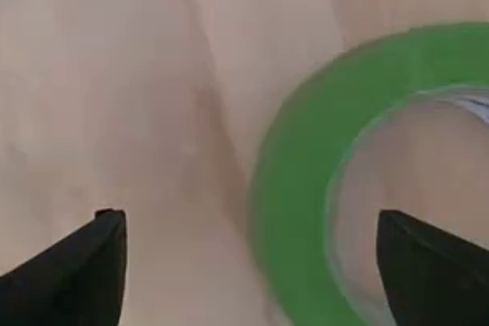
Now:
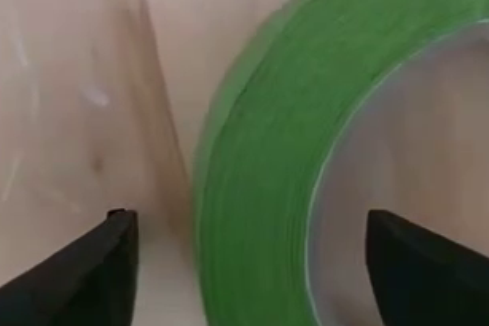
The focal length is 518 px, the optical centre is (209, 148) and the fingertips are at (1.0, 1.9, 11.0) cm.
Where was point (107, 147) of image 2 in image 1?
[195, 181]
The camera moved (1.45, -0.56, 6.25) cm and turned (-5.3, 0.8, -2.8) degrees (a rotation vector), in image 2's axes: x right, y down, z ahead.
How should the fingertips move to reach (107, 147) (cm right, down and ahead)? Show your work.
Same point in image 1: (195, 181)
Lens distortion: small
Corrected for the turn = (195, 181) rotated by (5.3, -0.8, 2.8) degrees = (187, 132)
Disparity in x = 187 − 107 = 80 px
Pixels from centre = 187 − 209 = -22 px
Depth = (focal length × move right − pixels from centre × move ahead) / disparity = (518 × 1.45 − (-22) × 6.25) / 80 = (751.1 − (-137.5)) / 80 = 888.6 / 80 = 11.1 cm
Right of the camera = (x − centre x) × depth / focal length = (107 − 209) × 11.1 / 518 = -2.2 cm
Down from the camera = (y − centre y) × depth / focal length = (147 − 148) × 11.1 / 518 = 0.0 cm
Offset = (right, down, depth) − fingertips = (-2.2, 0.0, 11.1) − (1.0, 1.9, 11.0) = (-3.2, -1.9, 0.1) cm
Between the fingers? maybe
